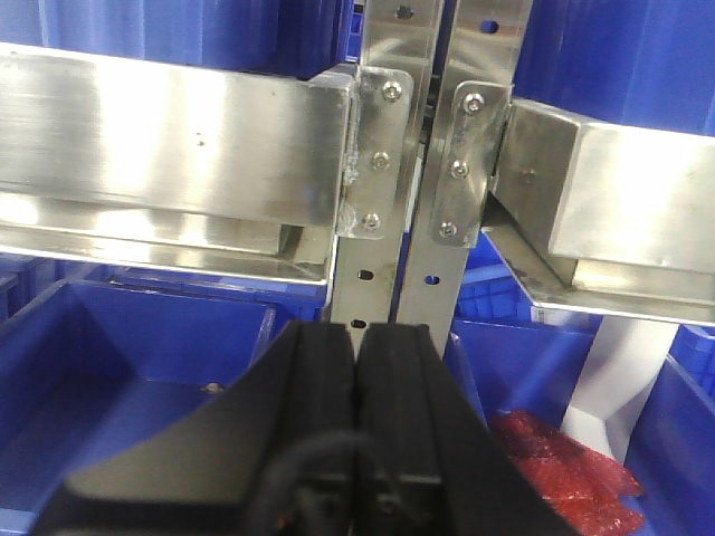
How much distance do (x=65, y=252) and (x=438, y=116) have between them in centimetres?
25.2

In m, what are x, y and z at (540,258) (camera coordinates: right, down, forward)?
(0.130, 0.010, 0.367)

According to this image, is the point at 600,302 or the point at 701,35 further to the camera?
the point at 701,35

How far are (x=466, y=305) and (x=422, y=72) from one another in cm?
64.8

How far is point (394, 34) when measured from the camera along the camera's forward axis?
35.9 centimetres

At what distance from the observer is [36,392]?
2.743 feet

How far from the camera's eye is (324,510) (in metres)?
0.078

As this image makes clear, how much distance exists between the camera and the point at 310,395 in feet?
0.293

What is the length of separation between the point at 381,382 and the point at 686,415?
943 millimetres

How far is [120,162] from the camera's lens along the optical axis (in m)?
0.255

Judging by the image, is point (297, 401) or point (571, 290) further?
point (571, 290)

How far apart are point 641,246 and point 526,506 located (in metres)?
0.248

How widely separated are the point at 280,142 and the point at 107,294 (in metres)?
0.746

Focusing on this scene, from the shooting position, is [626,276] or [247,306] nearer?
[626,276]

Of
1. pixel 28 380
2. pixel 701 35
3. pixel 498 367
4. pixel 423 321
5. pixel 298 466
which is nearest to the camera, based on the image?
pixel 298 466

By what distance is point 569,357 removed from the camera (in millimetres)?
940

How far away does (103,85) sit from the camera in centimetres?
24.2

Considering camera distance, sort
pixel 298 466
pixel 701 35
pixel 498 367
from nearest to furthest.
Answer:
pixel 298 466
pixel 701 35
pixel 498 367

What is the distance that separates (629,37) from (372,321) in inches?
10.84

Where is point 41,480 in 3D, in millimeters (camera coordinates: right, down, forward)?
(-401, 315, 732)

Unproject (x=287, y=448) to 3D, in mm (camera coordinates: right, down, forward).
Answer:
(-8, 28, 75)

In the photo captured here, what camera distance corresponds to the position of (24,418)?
0.808 metres

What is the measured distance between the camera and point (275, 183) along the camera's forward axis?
0.260 metres
